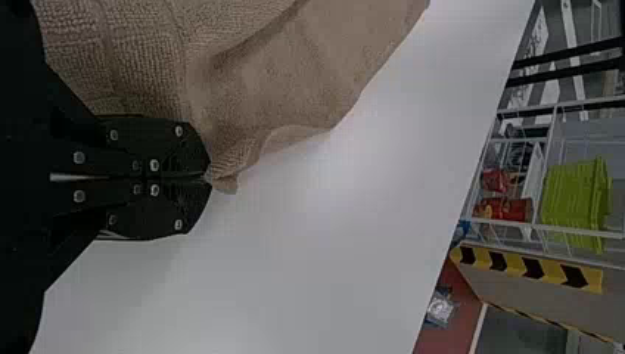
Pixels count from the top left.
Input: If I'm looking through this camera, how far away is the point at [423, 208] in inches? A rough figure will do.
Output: 17
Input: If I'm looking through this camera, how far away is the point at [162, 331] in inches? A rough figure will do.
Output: 9
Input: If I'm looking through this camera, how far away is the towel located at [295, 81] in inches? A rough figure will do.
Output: 11
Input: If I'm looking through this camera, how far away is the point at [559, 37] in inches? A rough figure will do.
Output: 166
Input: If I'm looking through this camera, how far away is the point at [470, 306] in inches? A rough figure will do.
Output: 99
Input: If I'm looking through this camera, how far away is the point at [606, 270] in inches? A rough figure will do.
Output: 63
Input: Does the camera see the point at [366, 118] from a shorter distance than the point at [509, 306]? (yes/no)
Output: yes
